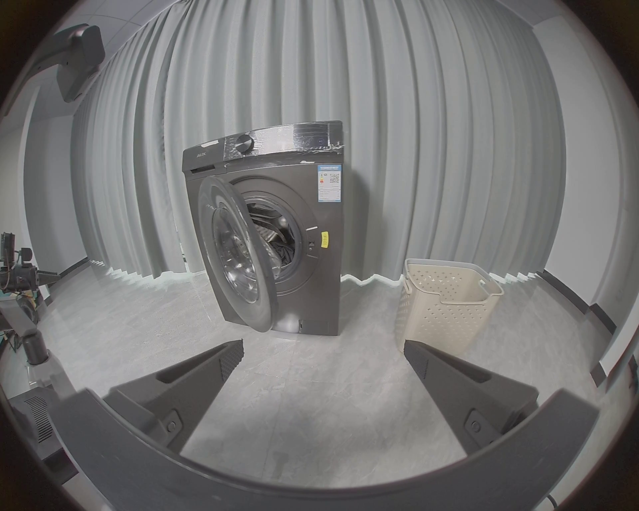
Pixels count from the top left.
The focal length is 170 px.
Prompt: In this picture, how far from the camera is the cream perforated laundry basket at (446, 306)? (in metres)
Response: 0.493 meters

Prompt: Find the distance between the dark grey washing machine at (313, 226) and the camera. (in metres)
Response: 0.551 meters

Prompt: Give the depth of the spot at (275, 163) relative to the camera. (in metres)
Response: 0.473 meters

